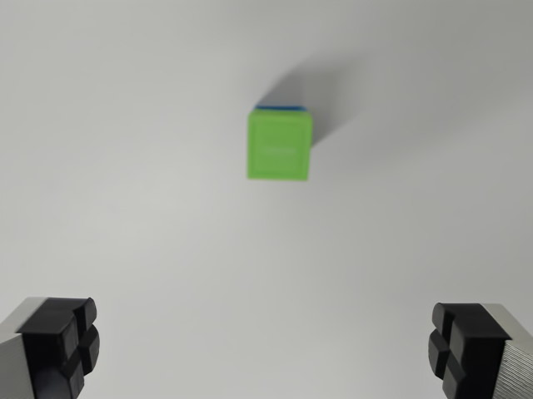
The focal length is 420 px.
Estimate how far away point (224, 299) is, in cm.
51.4
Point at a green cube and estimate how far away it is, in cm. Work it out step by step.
Pixel: (280, 133)
Opposite edges: (248, 143), (311, 145)
Apparent size = √((311 − 248)² + (145 − 143)²) = 63 px
True size ≈ 5.3 cm
Distance = focal length × true size / apparent size = 420 × 5.3 / 63 = 35.3 cm
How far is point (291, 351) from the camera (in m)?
0.533
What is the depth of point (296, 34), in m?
0.427
